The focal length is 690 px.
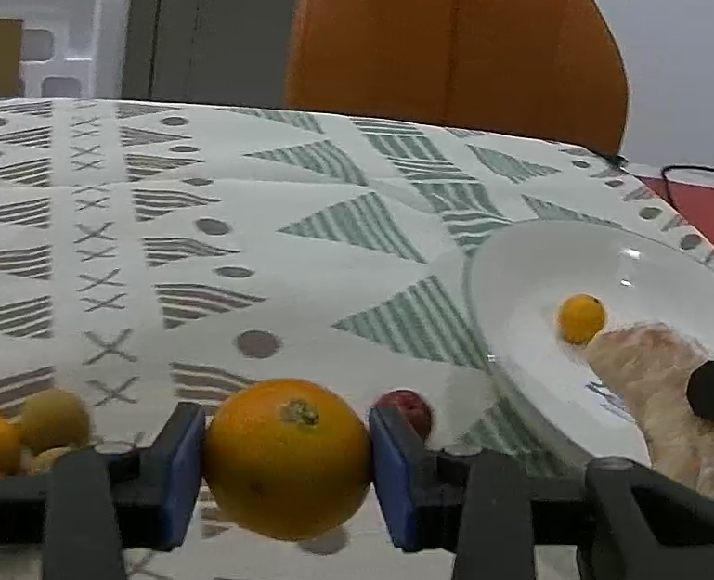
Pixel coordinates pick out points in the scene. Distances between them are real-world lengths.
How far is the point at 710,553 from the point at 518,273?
0.284m

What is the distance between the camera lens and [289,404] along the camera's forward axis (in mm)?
135

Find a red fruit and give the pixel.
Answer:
(409, 406)

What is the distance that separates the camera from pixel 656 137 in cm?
118.8

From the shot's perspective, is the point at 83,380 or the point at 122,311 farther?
the point at 122,311

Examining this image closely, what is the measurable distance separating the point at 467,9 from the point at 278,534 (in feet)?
2.603

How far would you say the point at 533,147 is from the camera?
57.6 cm

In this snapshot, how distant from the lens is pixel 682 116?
1.122m

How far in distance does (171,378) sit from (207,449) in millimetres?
138

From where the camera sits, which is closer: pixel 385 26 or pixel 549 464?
pixel 549 464

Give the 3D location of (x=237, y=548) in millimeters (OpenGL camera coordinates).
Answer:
(-38, -86, -214)

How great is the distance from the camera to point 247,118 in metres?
0.489

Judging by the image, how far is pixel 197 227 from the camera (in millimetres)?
354

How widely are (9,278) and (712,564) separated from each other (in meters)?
0.297

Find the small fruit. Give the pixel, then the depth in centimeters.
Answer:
(581, 318), 33.2 centimeters

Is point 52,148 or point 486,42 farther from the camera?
point 486,42

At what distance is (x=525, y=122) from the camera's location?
2.853 ft

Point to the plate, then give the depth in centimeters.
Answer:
[530, 267], 35.5 centimeters

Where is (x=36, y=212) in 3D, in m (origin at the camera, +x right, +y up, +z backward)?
(-0.169, 0.040, -0.338)

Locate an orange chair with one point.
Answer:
(451, 26)

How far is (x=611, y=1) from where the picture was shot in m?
1.268
